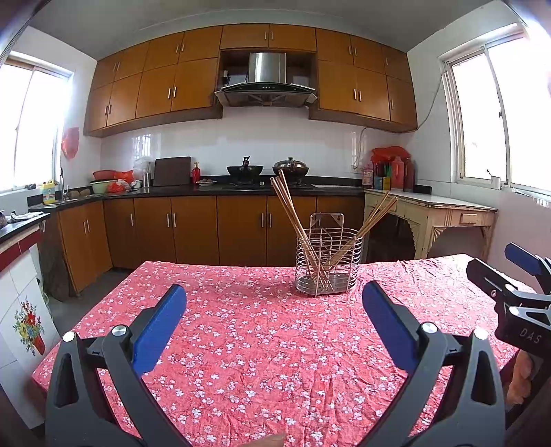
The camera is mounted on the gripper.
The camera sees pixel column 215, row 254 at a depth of 1.61 m.
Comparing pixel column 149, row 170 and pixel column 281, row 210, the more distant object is pixel column 149, row 170.
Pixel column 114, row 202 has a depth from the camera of 1.45 m.
